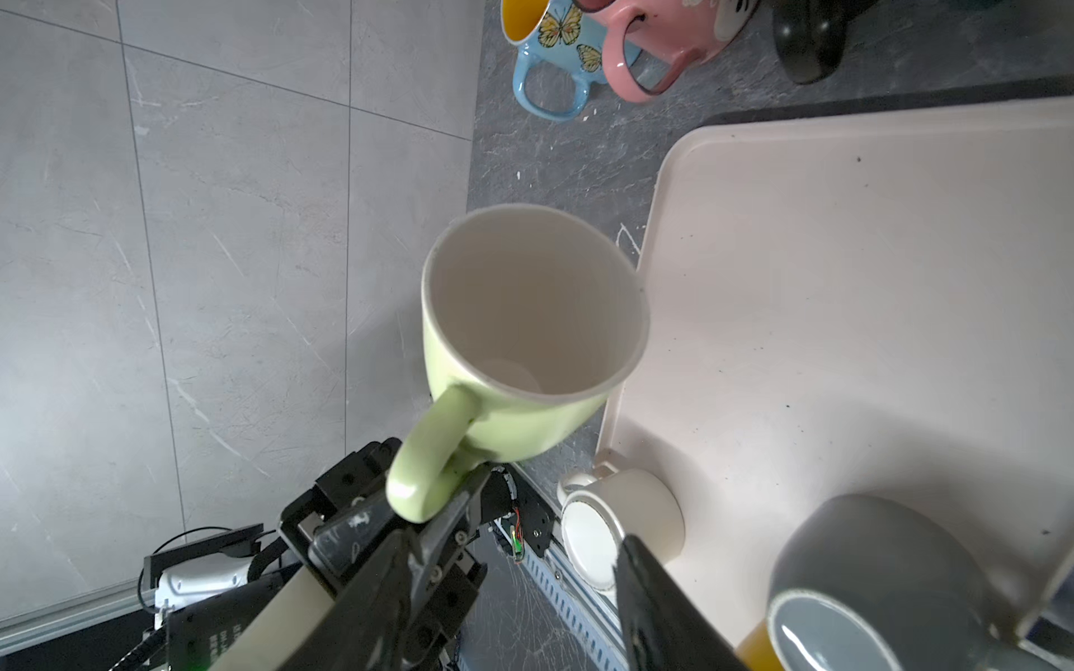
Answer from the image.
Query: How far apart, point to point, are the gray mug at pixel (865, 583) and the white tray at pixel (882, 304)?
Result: about 0.15 m
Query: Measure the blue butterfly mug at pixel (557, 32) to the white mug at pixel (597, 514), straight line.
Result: about 0.38 m
